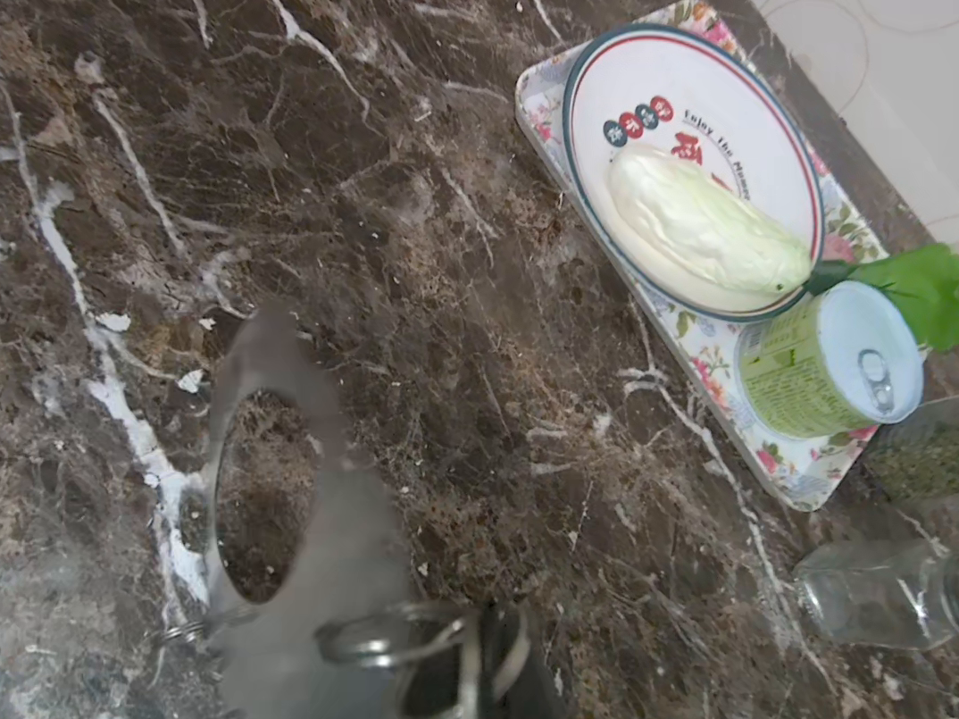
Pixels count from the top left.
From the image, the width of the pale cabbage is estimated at 49 millimetres.
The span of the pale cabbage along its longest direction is 126 millimetres.
